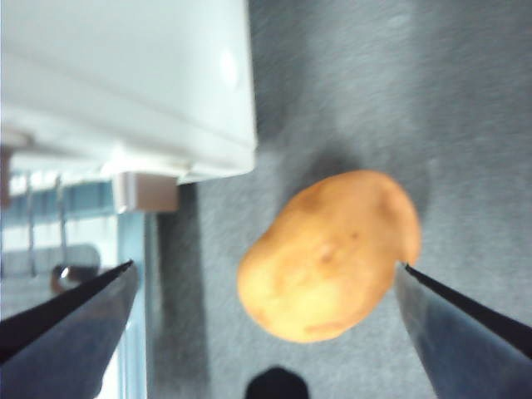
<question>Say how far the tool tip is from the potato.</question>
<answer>roughly 1.3 inches</answer>
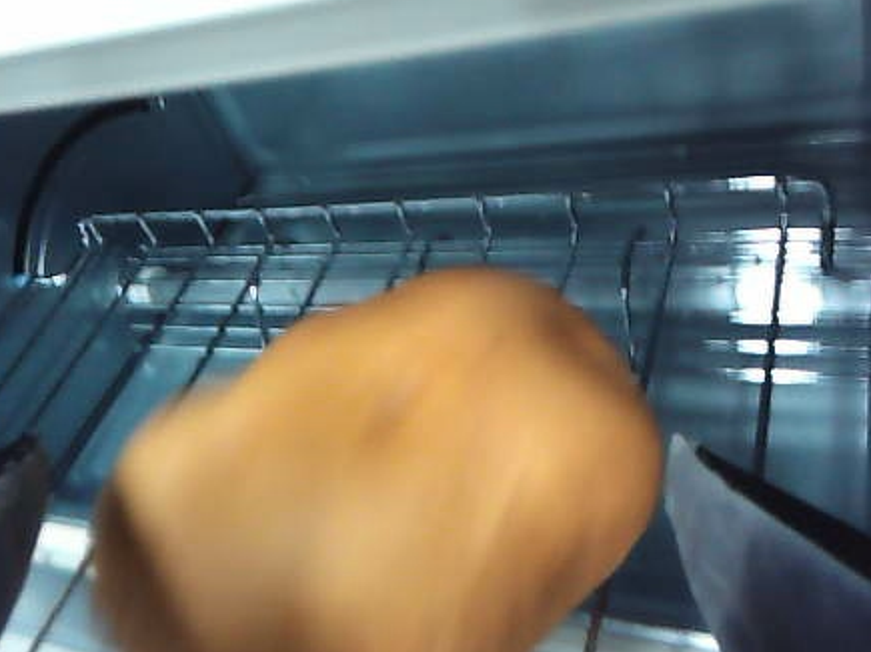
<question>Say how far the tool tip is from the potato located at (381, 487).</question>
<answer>roughly 0.9 inches</answer>
